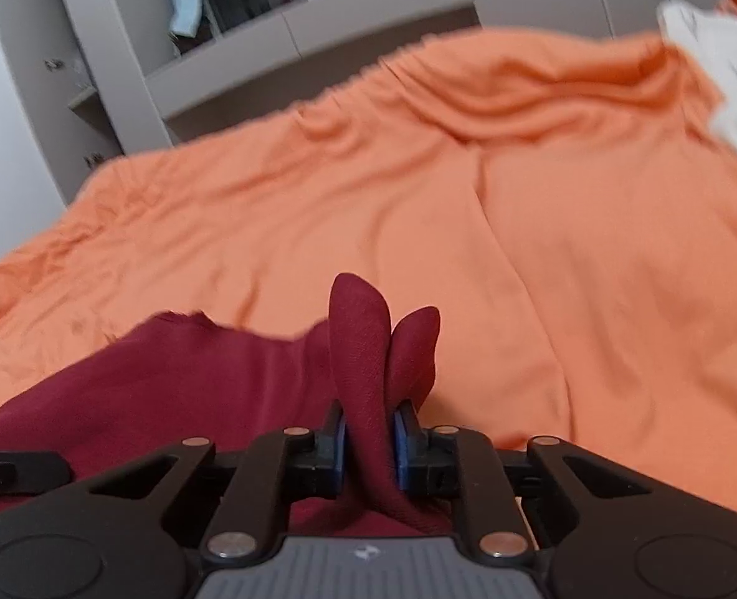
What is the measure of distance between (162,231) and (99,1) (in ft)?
5.142

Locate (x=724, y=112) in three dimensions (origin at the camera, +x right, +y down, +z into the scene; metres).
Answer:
(0.349, -0.184, 0.325)

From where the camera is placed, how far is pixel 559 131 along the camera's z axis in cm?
53.5

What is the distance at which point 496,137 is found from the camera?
602 millimetres

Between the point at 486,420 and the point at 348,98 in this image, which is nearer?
the point at 486,420

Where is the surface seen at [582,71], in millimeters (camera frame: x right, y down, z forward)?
(300, -321, 542)

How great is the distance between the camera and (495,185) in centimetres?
41.2

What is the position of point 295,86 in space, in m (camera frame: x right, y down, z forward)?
(-0.304, -0.888, 1.764)

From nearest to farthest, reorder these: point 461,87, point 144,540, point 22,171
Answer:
point 144,540 < point 461,87 < point 22,171

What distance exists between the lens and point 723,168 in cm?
26.9

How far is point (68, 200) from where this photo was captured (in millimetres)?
1813

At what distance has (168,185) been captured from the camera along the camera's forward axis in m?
1.094

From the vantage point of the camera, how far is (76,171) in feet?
6.117

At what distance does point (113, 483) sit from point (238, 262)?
1.546 feet

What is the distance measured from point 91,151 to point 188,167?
134.9cm

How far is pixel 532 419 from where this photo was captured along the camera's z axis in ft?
0.655

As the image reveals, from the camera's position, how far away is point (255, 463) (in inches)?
3.23

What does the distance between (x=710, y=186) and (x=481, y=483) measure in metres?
0.303

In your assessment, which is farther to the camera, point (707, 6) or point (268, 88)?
point (268, 88)

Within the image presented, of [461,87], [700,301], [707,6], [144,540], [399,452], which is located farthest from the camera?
[707,6]

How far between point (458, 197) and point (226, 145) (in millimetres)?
781

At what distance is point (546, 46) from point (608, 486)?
27.61 inches

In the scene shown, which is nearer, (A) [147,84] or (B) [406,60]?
(B) [406,60]
